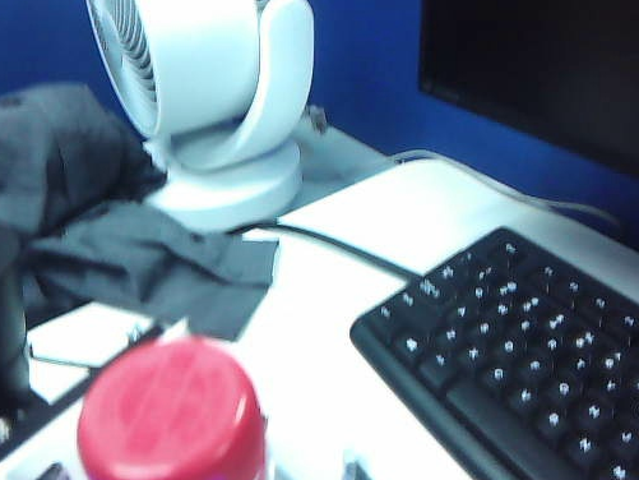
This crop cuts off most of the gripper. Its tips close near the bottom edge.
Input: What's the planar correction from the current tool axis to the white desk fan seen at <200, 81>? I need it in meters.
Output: Shift 0.05 m left and 0.06 m down.
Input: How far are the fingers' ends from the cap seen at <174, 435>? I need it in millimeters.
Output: 15 mm.
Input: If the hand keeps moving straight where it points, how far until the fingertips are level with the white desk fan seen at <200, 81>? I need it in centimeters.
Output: Looks like 43 cm.
